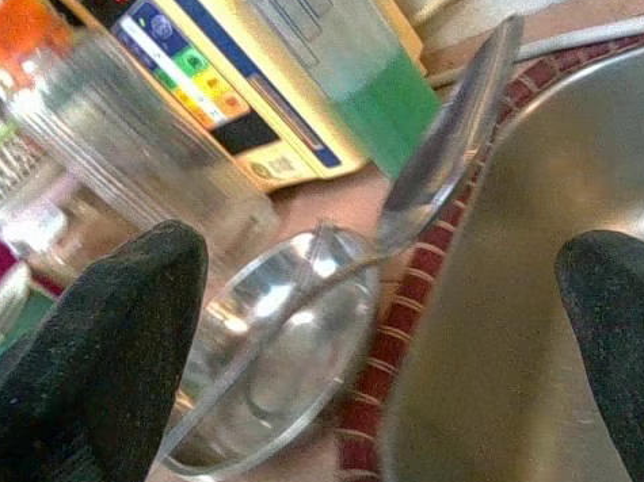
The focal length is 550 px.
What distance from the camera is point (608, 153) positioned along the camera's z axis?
366 millimetres

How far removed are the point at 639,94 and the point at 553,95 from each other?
5.0 cm

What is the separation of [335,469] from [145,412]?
197mm

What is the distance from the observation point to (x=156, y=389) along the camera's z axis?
0.080 m

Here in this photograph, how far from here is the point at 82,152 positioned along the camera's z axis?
396 millimetres

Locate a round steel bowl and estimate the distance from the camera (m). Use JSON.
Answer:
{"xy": [273, 362], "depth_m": 0.334}

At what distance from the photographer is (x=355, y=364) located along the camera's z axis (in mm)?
277

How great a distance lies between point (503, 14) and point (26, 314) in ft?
1.503

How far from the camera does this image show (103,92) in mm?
378

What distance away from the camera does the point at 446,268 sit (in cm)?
31.7

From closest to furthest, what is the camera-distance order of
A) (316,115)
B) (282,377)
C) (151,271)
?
(151,271) → (282,377) → (316,115)

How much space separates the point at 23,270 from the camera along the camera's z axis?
18.69 inches

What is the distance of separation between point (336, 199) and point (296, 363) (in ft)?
0.493

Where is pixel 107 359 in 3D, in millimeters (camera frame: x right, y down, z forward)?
(-25, 14, 65)

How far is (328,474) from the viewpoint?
0.832 ft

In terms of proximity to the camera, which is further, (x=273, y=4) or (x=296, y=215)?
(x=296, y=215)

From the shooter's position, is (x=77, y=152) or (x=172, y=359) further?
(x=77, y=152)

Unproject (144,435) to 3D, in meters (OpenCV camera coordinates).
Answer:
(-0.025, 0.027, 0.077)
